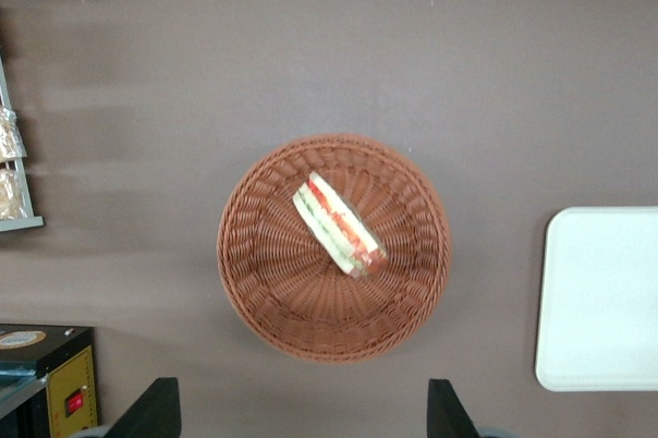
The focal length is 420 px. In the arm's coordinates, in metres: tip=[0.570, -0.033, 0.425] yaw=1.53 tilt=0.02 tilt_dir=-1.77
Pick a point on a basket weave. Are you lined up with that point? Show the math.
Basket weave: pixel (321, 315)
Spot straight below the gripper: (331, 250)
Gap right in the image: about -0.019 m
Gap up in the image: about -0.108 m
Image right, in the arm's axes = (cos(yaw), sin(yaw)) = (cos(1.53), sin(1.53)) = (0.041, 0.999)
Image up, in the arm's axes = (-sin(yaw), cos(yaw)) = (-0.999, 0.041)
Move = gap right * image right + gap up * image up = -0.019 * (0.041, 0.999) + (-0.108) * (-0.999, 0.041) = (0.107, -0.023) m
Target = tip + move = (0.570, -0.033) + (0.107, -0.023) = (0.677, -0.056) m
Distance to move = sqrt(0.107^2 + (-0.023)^2) = 0.109 m
Lined up (within 0.02 m)? 0.109 >= 0.02, so no
